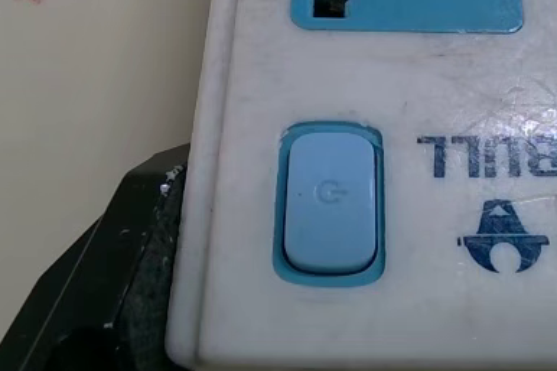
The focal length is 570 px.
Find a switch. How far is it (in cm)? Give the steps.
Location: (329, 224)
Endpoints: (328, 275), (335, 132)
Apparent size = sqrt((335 - 328)^2 + (275 - 132)^2) = 143 px
True size ≈ 1.8 cm
Depth = focal length * true size / apparent size = 570 * 1.8 / 143 = 7.2 cm
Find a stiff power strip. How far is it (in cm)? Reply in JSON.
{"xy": [410, 210], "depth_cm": 7.1}
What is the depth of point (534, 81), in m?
0.078
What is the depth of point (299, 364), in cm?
6.4
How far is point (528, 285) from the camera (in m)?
0.067
